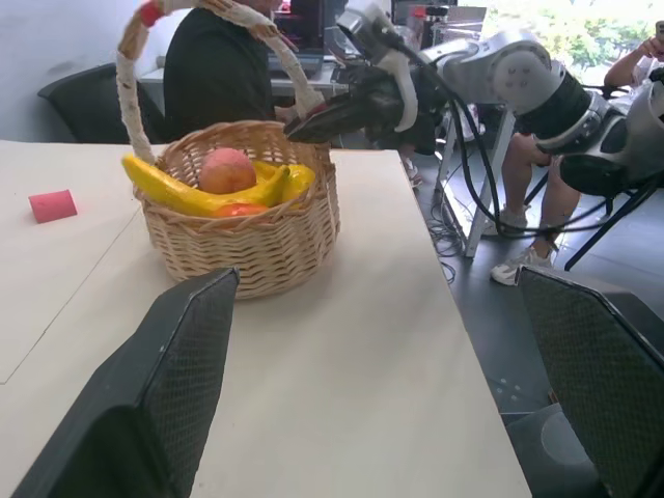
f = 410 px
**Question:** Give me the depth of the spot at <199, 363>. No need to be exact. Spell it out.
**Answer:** seven centimetres

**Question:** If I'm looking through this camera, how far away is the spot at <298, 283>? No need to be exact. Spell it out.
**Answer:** forty centimetres

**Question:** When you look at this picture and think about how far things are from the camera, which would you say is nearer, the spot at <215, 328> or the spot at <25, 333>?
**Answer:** the spot at <215, 328>

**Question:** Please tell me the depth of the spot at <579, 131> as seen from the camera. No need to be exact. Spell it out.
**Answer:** thirty-six centimetres

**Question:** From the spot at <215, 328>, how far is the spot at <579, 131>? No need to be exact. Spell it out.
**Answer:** thirty-nine centimetres

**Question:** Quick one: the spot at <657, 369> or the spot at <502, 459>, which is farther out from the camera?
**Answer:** the spot at <502, 459>

